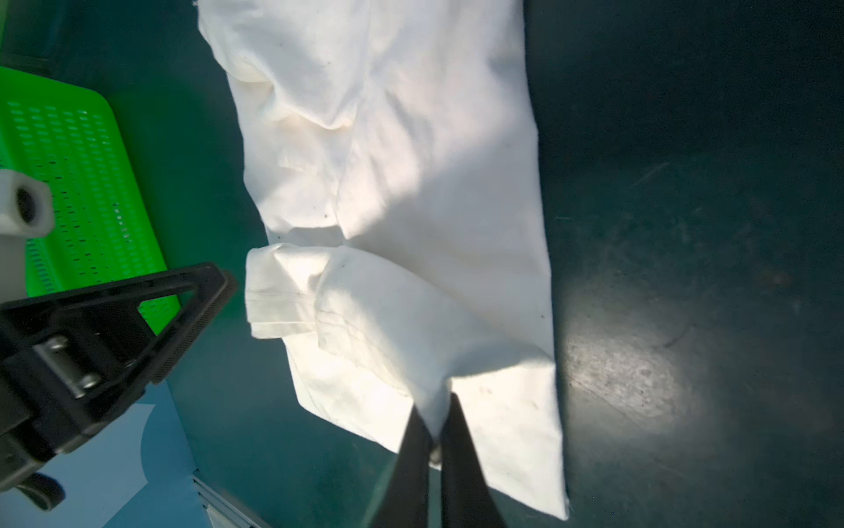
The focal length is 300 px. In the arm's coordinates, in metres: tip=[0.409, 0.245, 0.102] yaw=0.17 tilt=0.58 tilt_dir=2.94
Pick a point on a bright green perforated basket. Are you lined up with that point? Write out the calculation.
Bright green perforated basket: pixel (83, 243)
Spot straight below the gripper: (499, 308)
Gap right in the picture ~ -0.441 m
Gap up in the picture ~ -0.006 m, ignoring height (the point only appears above the landing spot because of the viewpoint)
Picture right, in the arm's axes = (cos(yaw), sin(yaw)) = (cos(0.17), sin(0.17)) = (0.986, 0.169)
Picture up, in the arm's axes = (-sin(yaw), cos(yaw)) = (-0.169, 0.986)
Move = gap right * picture right + gap up * picture up = -0.441 * (0.986, 0.169) + (-0.006) * (-0.169, 0.986) = (-0.434, -0.080) m
New position = tip + move = (0.409, 0.245) + (-0.434, -0.080) = (-0.025, 0.165) m
Length of the move = sqrt((-0.434)**2 + (-0.080)**2) = 0.441 m
Lined up (within 0.02 m)? 0.441 >= 0.02, so no
